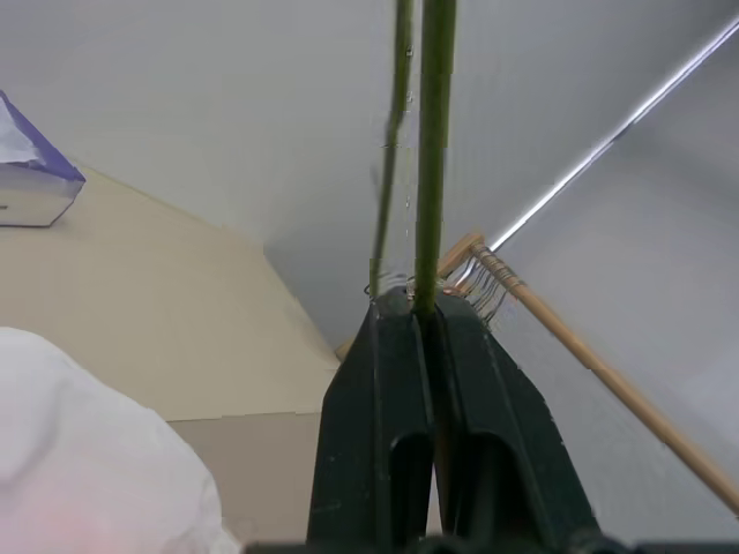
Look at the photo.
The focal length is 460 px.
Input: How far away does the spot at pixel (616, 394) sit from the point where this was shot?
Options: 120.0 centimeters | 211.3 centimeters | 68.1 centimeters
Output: 68.1 centimeters
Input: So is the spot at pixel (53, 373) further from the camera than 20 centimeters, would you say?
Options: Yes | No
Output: Yes
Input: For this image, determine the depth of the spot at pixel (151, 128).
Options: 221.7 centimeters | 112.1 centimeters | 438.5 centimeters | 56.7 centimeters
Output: 56.7 centimeters
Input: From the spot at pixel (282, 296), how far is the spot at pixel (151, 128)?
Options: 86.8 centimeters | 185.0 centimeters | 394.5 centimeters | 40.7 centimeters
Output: 40.7 centimeters
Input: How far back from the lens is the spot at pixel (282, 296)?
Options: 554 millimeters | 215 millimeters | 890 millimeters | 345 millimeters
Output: 890 millimeters
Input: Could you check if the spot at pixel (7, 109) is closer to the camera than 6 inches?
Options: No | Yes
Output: No
